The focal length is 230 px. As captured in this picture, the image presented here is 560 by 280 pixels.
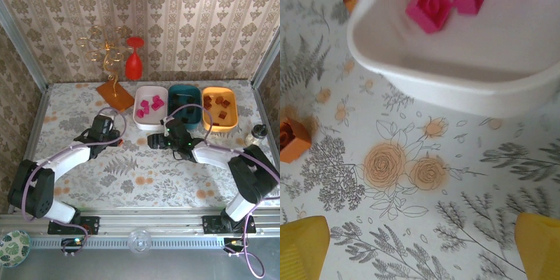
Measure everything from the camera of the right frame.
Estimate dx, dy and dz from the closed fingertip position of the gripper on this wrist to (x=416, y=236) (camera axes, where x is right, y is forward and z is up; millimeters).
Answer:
(-3, 75, -36)

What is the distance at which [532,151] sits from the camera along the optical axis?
0.528ft

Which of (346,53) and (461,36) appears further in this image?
(346,53)

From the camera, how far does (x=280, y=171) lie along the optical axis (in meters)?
0.24

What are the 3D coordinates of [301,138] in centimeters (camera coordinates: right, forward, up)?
(-11.4, 21.7, 0.1)

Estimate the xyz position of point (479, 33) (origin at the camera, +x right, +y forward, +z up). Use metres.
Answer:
(0.054, 0.206, 0.097)

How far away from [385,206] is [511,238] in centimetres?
9.6

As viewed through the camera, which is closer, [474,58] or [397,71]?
[397,71]

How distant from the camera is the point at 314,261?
83 mm

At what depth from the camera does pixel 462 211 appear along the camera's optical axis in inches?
6.43

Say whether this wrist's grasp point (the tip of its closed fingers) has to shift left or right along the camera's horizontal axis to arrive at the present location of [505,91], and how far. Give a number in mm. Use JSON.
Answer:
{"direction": "right", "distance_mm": 42}

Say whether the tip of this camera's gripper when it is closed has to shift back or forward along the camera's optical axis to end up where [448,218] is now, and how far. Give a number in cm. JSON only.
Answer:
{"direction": "forward", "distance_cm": 7.2}

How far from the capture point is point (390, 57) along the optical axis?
0.21 m

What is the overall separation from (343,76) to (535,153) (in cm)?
20.6

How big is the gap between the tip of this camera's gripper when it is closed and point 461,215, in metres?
0.08

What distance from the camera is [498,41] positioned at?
0.20 meters

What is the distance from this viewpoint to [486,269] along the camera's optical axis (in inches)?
5.78

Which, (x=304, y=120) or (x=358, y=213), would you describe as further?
(x=304, y=120)

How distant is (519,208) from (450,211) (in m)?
0.05

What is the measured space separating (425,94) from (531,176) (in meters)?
0.09

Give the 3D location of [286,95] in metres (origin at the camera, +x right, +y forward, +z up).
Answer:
(-0.163, 0.275, 0.054)

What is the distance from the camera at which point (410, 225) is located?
17.3 centimetres

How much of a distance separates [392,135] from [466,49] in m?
0.10

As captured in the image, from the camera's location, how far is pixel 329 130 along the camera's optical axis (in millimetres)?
232

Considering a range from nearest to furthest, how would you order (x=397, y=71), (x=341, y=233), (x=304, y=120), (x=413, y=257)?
(x=397, y=71) < (x=413, y=257) < (x=341, y=233) < (x=304, y=120)

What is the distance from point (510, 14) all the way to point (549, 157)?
13.3 centimetres

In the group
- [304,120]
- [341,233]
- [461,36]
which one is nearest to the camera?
[341,233]
